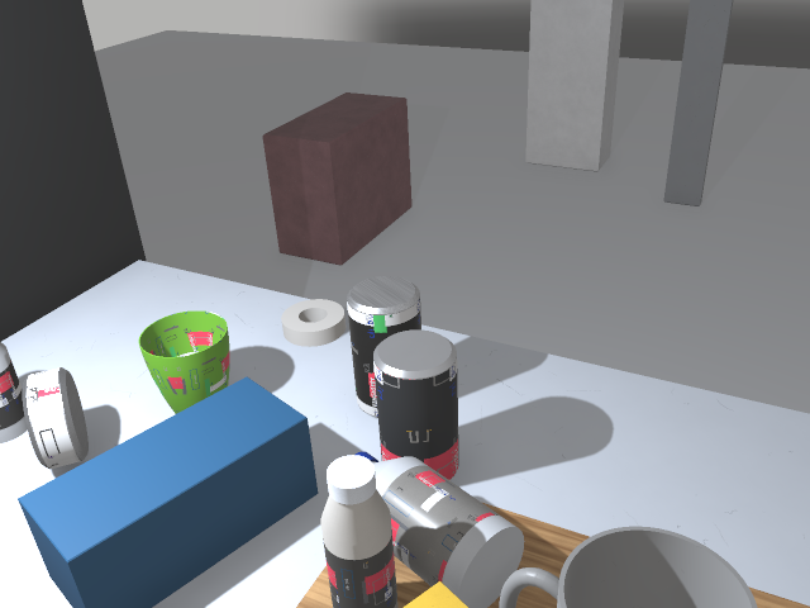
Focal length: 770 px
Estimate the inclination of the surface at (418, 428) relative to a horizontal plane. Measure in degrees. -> ~90 deg
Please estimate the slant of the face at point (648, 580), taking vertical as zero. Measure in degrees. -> ~0 deg
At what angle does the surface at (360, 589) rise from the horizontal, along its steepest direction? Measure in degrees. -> ~90 deg
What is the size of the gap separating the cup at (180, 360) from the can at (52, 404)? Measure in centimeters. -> ~6.4 centimetres
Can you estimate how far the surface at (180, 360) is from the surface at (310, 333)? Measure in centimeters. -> ~17.8 centimetres
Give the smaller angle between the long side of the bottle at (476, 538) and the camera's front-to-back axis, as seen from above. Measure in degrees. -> ~41 deg
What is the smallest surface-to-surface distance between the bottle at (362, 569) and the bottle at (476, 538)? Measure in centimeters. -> ~1.1 centimetres
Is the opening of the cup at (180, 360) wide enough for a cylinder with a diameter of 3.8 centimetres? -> yes
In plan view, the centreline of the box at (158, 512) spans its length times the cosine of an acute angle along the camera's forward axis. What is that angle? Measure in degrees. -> ~47 deg
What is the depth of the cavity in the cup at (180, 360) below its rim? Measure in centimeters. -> ~7.6 centimetres
